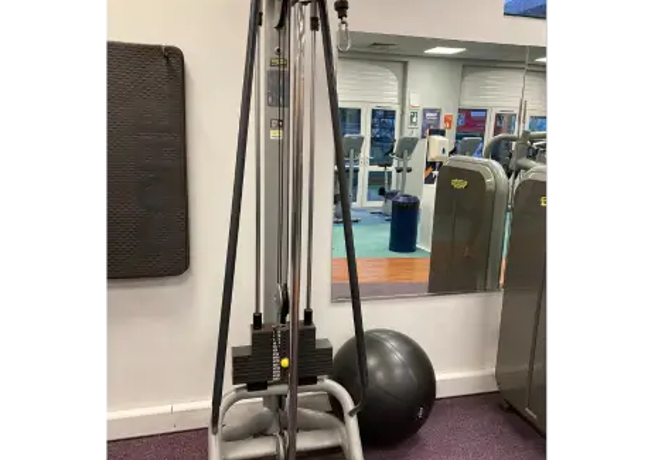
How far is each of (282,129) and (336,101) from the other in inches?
11.4

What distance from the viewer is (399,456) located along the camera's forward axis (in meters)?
2.48

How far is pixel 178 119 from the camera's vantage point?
2.31 metres

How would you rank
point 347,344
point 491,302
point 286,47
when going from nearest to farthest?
point 286,47 → point 347,344 → point 491,302

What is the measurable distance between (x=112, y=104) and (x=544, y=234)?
7.05ft

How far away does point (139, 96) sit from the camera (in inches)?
88.6

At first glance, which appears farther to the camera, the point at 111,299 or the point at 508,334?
the point at 508,334

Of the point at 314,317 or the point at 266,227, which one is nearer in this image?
the point at 266,227

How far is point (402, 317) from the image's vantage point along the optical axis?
2891 mm

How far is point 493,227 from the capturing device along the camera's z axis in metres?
2.97

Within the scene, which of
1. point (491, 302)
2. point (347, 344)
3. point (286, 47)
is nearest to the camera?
point (286, 47)

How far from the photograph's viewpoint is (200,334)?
2.56m

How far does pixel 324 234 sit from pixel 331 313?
1.43 ft

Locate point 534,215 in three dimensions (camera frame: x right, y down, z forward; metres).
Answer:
(1.04, -0.07, 2.64)

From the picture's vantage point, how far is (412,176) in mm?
3468

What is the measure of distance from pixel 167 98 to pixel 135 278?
33.5 inches

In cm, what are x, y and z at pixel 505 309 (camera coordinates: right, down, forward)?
(99, 45, 291)

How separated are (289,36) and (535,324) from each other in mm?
1865

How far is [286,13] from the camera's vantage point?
2.02 metres

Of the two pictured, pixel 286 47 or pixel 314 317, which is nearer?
pixel 286 47

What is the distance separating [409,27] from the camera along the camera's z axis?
260 cm

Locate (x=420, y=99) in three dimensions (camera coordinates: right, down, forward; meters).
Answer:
(0.59, -0.87, 3.41)

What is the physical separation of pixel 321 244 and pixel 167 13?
130 centimetres
